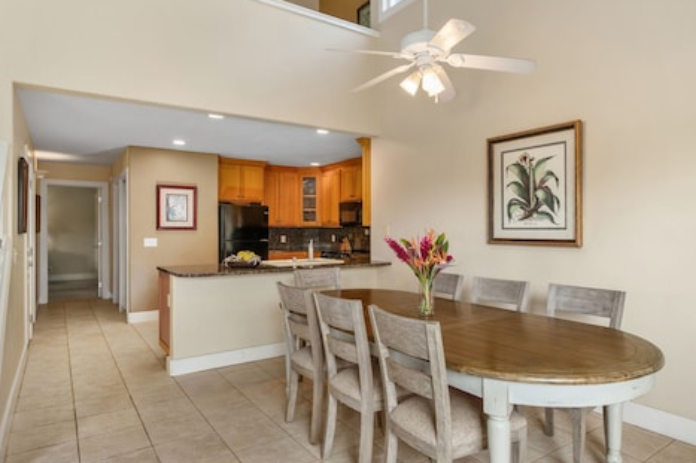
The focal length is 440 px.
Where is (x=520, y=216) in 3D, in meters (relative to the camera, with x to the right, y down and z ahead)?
(1.33, -0.11, 3.25)

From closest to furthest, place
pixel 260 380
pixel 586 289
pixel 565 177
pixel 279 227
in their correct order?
pixel 586 289 < pixel 565 177 < pixel 260 380 < pixel 279 227

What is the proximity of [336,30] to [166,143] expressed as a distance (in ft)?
8.42

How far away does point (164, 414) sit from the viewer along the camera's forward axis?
3.01 metres

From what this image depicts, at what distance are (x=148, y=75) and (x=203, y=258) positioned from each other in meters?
3.24

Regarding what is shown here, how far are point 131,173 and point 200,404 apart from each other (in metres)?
3.77

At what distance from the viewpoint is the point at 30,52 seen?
128 inches

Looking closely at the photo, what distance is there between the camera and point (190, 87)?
3.81 m

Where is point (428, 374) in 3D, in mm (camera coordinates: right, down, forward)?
(313, 548, 1647)

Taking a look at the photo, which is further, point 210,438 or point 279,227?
point 279,227

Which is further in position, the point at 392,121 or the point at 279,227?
the point at 279,227

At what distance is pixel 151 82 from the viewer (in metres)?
3.66

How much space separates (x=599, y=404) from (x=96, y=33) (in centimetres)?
398

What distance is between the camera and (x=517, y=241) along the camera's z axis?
3267 millimetres

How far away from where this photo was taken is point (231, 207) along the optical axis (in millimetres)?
6410

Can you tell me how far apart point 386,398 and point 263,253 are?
4.99 m

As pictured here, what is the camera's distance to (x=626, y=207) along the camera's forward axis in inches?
103

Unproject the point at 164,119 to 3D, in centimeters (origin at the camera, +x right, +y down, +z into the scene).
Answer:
(-173, -107, 437)

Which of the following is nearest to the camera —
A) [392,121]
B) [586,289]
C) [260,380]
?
[586,289]

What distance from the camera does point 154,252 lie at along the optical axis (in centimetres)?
605

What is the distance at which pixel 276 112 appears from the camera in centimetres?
421

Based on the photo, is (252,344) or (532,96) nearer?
(532,96)

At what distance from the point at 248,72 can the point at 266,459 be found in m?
3.19
